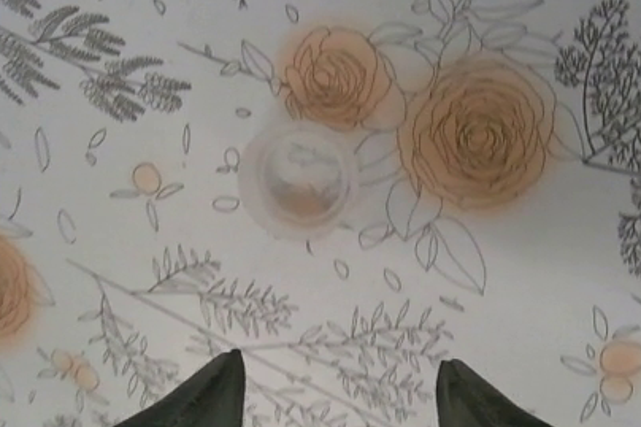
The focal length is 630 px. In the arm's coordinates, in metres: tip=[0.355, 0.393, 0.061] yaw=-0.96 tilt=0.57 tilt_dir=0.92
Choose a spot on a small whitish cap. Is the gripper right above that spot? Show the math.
Small whitish cap: pixel (299, 178)
Spot straight below the gripper: (370, 306)
Error right in the image ≈ -0.022 m
Error up in the image ≈ 0.039 m
Image right, in the arm's axes = (cos(yaw), sin(yaw)) = (cos(-0.96), sin(-0.96)) = (0.574, -0.819)
Image up, in the arm's axes = (-sin(yaw), cos(yaw)) = (0.819, 0.574)
Move = error right × image right + error up × image up = -0.022 × (0.574, -0.819) + 0.039 × (0.819, 0.574) = (0.019, 0.040) m
Target = tip + move = (0.355, 0.393) + (0.019, 0.040) = (0.374, 0.433) m
Length of the move = √(0.019² + 0.040²) = 0.044 m
Lined up (within 0.02 m)? 0.044 ≥ 0.02, so no
